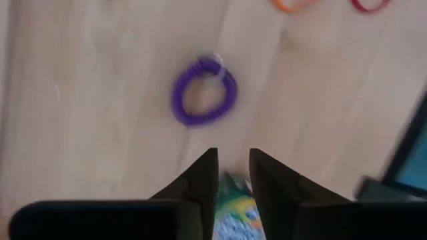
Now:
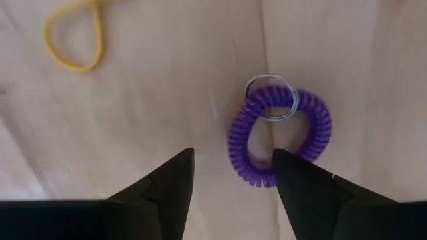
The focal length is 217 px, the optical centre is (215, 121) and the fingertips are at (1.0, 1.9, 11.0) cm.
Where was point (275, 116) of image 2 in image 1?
[208, 80]
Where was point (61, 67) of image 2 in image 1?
out of view
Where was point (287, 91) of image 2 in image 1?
[220, 67]
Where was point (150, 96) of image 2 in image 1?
[137, 34]
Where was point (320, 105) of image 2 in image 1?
[235, 84]
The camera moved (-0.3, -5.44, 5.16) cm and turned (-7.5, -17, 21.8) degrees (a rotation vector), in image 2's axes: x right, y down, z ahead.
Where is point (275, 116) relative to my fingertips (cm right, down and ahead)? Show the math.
In image 1: (208, 80)
Lens distortion: small
Without the rotation = (208, 80) rotated by (7.5, 17, -21.8) degrees = (252, 42)
Shift in y = 42 − 116 = -74 px
Pixels from centre = 42 − 121 = -79 px
Depth = (focal length × move down − pixels from centre × move ahead) ÷ shift = (217 × (-5.44) − (-79) × 5.16) ÷ (-74) = (-1180.48 − (-407.64)) ÷ (-74) = -772.84 ÷ (-74) = 10.4 cm
Right of the camera = (x − centre x) × depth ÷ focal length = (275 − 215) × 10.4 ÷ 217 = 2.9 cm
Down from the camera = (y − centre y) × depth ÷ focal length = (116 − 121) × 10.4 ÷ 217 = -0.2 cm
Offset = (right, down, depth) − fingertips = (2.9, -0.2, 10.4) − (1.0, 1.9, 11.0) = (1.9, -2.1, -0.6) cm
If I closed now, would that point be between the fingertips? no
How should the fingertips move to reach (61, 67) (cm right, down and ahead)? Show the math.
In image 1: out of view, so can't triangulate
Depth by eye ≈ 9.9 cm
Right of the camera = (x − centre x) × depth ÷ focal length = (61 − 215) × 9.9 ÷ 217 = -7.0 cm
Down from the camera = (y − centre y) × depth ÷ focal length = (67 − 121) × 9.9 ÷ 217 = -2.5 cm
Offset = (right, down, depth) − fingertips = (-7.0, -2.5, 9.9) − (1.0, 1.9, 11.0) = (-8.0, -4.4, -1.1) cm
If I closed now, would that point be between the fingertips? no
